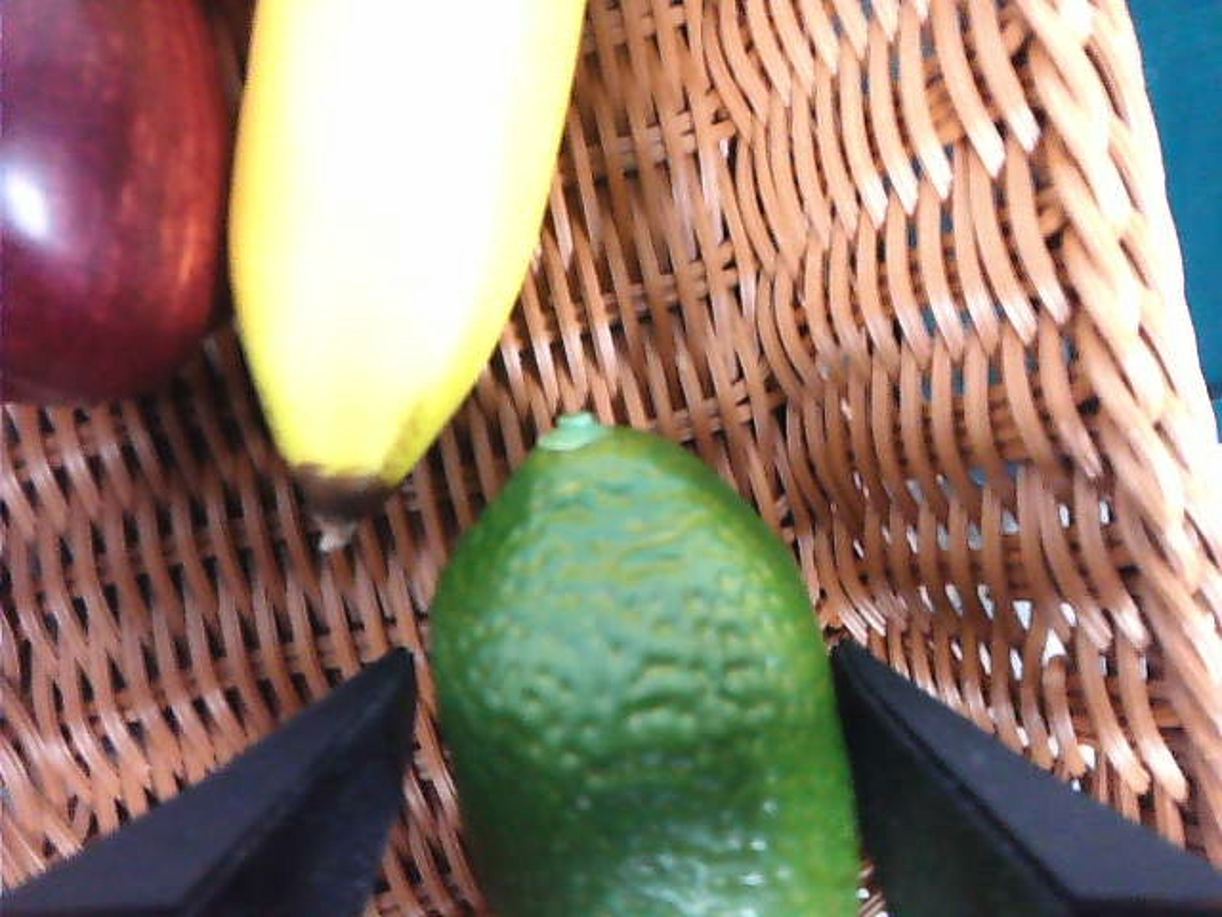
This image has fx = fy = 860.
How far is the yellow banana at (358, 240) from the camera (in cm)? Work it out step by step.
Real size ≈ 3.8 cm
Edges: (230, 222), (529, 264)
Apparent size = √((529 - 230)² + (264 - 222)²) = 302 px
Distance from the camera = focal length × real size / apparent size = 860 × 3.8 / 302 = 10.8 cm
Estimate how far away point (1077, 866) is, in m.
0.070
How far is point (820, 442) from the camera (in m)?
0.148
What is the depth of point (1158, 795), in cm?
11.2
